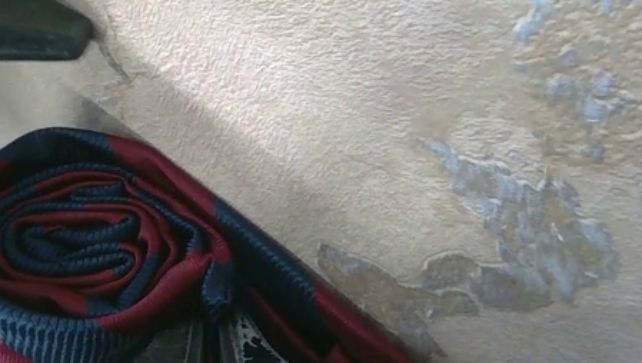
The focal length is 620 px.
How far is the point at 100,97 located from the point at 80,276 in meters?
0.044

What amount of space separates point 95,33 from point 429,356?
0.319 feet

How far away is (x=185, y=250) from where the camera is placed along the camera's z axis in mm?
130

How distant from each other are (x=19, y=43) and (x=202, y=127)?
4.0cm

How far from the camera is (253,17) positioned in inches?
4.19

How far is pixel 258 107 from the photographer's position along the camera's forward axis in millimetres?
117

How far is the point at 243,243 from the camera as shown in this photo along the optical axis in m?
0.133

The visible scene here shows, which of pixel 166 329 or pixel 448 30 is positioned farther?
pixel 166 329

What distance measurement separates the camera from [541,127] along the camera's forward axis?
0.092 meters

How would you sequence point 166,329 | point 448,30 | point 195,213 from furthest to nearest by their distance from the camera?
point 195,213 > point 166,329 > point 448,30

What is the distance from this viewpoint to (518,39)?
3.43 inches

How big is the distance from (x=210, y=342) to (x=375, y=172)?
0.158ft

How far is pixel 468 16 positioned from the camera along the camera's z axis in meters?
0.088

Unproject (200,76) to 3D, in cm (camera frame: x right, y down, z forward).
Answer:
(-2.4, -2.1, 12.0)

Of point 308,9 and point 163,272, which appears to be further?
point 163,272

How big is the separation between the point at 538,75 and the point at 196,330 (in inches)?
2.85

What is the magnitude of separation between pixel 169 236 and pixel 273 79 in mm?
42

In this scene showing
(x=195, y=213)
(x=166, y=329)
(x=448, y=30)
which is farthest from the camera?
(x=195, y=213)

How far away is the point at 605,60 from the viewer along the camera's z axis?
83mm

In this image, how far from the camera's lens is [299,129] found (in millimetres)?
115

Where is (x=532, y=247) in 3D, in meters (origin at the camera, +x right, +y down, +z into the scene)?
(0.032, 0.010, 0.104)

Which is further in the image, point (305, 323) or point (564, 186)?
point (305, 323)

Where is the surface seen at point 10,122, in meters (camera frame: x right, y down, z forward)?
(-0.090, -0.017, 0.169)
